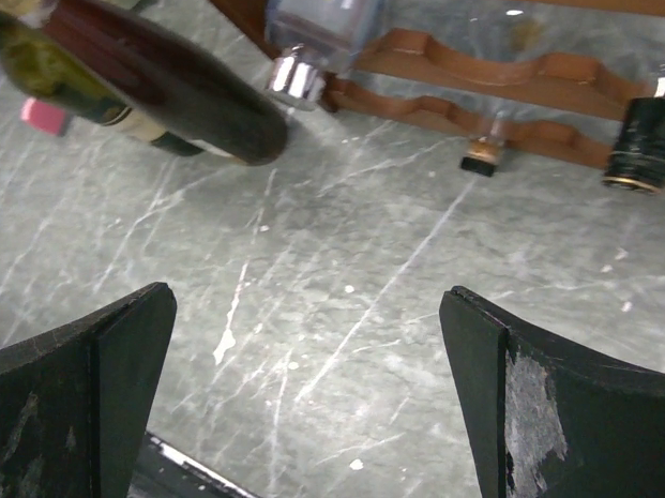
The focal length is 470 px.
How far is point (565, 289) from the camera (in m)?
0.373
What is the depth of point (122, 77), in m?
0.320
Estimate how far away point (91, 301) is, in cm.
56.6
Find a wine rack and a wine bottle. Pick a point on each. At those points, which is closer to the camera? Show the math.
Wine rack: pixel (563, 80), depth: about 25.4 cm
Wine bottle: pixel (166, 75), depth: about 33.2 cm
Comparison: 25.4 < 33.2
Answer: wine rack
